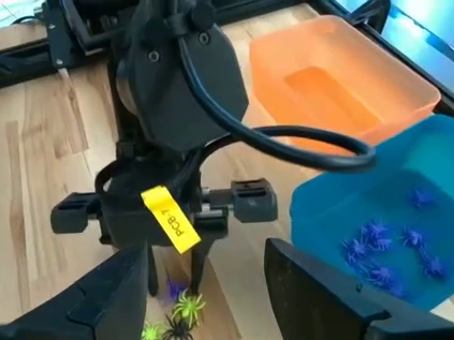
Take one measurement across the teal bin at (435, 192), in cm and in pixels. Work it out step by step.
Actual span: about 14.4 cm
Opposite edges: (376, 149), (453, 293)
Span in the image = sqrt((453 - 376)^2 + (293 - 149)^2) = 163 px
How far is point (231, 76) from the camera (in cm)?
18.1
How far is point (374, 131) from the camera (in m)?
0.33
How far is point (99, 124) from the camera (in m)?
0.46
